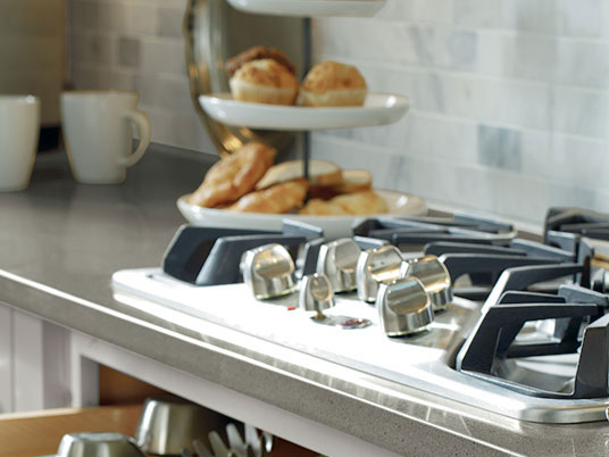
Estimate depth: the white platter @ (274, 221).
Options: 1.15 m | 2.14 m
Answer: 2.14 m
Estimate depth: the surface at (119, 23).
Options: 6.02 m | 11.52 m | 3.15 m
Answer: 3.15 m
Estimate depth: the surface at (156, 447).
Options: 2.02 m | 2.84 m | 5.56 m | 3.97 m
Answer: 2.02 m
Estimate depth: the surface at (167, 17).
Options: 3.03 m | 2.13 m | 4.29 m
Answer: 3.03 m
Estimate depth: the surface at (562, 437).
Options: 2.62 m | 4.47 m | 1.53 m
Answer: 1.53 m
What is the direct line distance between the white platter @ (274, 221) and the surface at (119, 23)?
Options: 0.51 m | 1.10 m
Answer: 1.10 m
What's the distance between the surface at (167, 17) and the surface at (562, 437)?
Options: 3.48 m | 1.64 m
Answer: 1.64 m
